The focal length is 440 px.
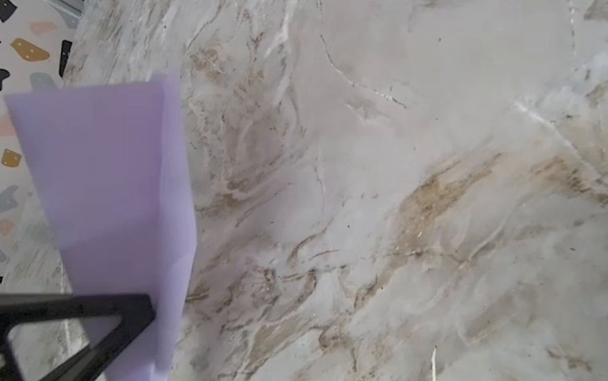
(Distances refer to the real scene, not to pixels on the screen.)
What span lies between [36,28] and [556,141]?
77.0cm

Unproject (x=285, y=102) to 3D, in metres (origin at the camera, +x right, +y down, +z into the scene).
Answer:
(-0.009, -0.054, 0.314)

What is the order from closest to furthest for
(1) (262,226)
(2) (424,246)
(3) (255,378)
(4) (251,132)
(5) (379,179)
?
(2) (424,246)
(5) (379,179)
(3) (255,378)
(1) (262,226)
(4) (251,132)

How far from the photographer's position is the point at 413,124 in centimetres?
22.5

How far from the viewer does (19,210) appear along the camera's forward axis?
0.716 metres

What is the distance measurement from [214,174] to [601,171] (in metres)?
0.268

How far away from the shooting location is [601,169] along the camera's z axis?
149mm

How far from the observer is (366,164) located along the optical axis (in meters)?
0.242

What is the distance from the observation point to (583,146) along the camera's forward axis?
0.513 feet

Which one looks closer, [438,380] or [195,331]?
[438,380]

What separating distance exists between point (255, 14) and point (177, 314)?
229 millimetres

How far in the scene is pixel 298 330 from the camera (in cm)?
24.3

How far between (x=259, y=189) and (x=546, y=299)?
20.0cm

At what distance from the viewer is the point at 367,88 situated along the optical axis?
0.259m

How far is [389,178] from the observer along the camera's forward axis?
226 mm

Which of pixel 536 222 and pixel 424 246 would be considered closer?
pixel 536 222

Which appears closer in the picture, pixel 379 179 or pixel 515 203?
pixel 515 203

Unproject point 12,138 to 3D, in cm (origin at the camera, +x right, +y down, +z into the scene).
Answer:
(-37.9, -6.0, 71.9)

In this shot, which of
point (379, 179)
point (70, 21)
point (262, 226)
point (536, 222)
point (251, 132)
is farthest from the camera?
point (70, 21)

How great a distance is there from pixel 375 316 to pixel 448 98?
4.26 inches

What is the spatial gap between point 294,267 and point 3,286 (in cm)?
50.5

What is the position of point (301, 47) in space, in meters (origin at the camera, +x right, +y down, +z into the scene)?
(0.002, -0.090, 0.319)

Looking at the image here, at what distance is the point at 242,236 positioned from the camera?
30.5cm
